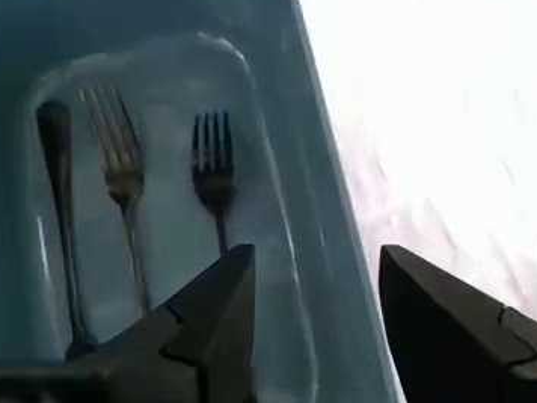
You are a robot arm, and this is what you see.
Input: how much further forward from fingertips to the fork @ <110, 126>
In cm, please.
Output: Around 19.4 centimetres to go.
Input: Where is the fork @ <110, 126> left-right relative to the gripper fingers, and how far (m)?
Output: Should be 0.108 metres to the left.
